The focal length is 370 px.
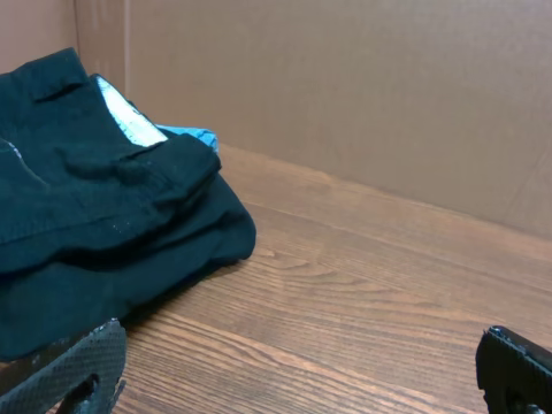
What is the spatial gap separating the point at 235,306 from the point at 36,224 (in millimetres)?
167

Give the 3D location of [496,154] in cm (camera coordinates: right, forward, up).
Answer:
(33.3, 53.8, 7.9)

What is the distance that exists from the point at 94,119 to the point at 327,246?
27.7 centimetres

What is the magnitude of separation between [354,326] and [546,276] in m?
0.317

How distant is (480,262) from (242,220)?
1.049ft

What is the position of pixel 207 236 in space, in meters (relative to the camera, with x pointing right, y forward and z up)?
(-0.058, 0.328, -0.025)

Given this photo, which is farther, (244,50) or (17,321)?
(244,50)

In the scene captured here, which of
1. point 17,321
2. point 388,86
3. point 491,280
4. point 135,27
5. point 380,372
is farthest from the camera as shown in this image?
point 135,27

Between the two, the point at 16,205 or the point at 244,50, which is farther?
the point at 244,50

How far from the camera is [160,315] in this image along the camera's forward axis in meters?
0.309

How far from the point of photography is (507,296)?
0.412m

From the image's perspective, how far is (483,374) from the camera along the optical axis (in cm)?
8.9

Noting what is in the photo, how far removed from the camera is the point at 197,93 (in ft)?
2.041

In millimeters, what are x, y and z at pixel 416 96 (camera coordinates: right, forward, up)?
(207, 532, 163)

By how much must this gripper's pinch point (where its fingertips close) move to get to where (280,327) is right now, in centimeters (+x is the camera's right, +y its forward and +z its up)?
(-0.3, 22.4, -6.9)

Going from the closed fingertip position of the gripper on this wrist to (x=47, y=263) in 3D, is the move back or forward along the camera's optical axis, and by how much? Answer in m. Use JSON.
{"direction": "forward", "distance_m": 0.133}

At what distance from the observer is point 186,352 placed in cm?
28.4

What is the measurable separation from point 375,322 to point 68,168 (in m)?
0.289

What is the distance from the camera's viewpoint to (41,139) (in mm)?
335

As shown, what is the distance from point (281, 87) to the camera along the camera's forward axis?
1.904 feet

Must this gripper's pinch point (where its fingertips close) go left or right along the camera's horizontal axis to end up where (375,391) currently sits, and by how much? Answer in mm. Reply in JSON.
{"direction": "right", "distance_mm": 69}

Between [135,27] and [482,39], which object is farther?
[135,27]

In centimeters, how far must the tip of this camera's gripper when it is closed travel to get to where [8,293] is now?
19.6

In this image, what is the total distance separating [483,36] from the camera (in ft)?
1.564

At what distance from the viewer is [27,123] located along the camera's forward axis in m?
0.351

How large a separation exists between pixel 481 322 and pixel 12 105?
19.44 inches

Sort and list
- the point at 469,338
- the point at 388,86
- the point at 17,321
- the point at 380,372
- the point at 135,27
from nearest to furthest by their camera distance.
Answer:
the point at 17,321, the point at 380,372, the point at 469,338, the point at 388,86, the point at 135,27
